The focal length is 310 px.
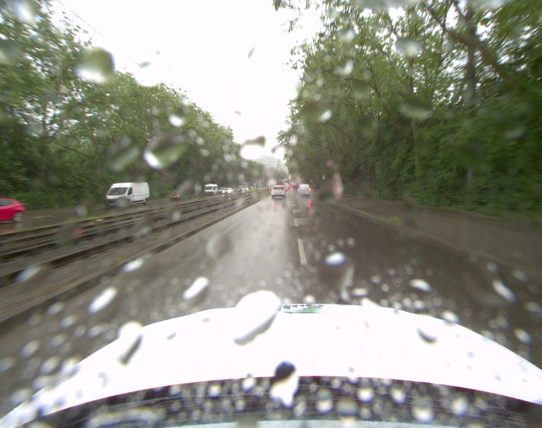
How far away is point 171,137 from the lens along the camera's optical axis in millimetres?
49587

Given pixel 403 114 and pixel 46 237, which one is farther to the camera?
pixel 403 114

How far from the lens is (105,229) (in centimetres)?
1181

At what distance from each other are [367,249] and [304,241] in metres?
1.85

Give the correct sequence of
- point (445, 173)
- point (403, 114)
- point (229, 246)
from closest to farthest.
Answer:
point (229, 246) < point (445, 173) < point (403, 114)

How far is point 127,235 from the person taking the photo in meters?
10.7

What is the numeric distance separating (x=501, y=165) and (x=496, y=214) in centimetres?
228

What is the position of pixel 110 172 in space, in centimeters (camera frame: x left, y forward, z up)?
(2046, 4181, 539)

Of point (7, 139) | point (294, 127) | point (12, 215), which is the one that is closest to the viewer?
point (12, 215)

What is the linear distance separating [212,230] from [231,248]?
3822 millimetres

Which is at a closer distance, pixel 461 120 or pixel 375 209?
pixel 461 120

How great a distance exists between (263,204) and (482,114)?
679 inches

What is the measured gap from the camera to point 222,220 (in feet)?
49.0

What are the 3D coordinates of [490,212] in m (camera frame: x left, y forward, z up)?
(-8.56, 11.63, 0.06)

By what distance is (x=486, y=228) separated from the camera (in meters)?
8.81

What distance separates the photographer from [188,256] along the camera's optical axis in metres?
7.37

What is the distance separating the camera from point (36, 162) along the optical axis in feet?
86.3

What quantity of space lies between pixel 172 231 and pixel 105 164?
39615 millimetres

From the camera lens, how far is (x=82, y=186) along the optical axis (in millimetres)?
33861

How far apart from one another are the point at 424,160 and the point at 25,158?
2887cm

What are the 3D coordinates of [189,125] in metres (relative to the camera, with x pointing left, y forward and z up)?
(12.74, 50.09, 14.09)

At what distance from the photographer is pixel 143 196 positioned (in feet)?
113

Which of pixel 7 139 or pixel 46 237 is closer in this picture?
pixel 46 237
